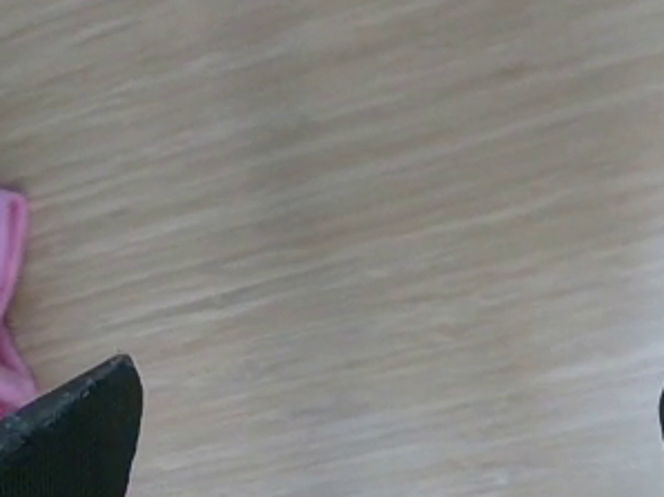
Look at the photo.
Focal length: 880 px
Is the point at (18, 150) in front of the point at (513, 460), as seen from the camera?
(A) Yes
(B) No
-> B
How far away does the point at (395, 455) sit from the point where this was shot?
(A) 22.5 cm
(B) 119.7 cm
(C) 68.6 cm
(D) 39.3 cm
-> D
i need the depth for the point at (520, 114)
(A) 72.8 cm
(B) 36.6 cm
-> B
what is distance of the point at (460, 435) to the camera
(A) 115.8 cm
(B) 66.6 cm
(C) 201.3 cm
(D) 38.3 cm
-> D
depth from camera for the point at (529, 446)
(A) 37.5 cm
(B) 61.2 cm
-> A
